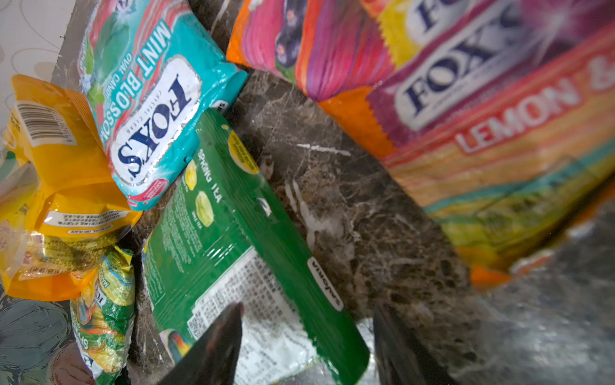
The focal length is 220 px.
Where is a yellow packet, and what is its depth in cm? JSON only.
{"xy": [67, 217], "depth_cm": 15.7}
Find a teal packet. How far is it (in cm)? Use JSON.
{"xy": [156, 72], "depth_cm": 13.0}
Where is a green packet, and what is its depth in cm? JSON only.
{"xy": [225, 247], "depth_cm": 10.7}
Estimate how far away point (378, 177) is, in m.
0.094
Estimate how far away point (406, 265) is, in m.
0.090
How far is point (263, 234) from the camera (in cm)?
9.6
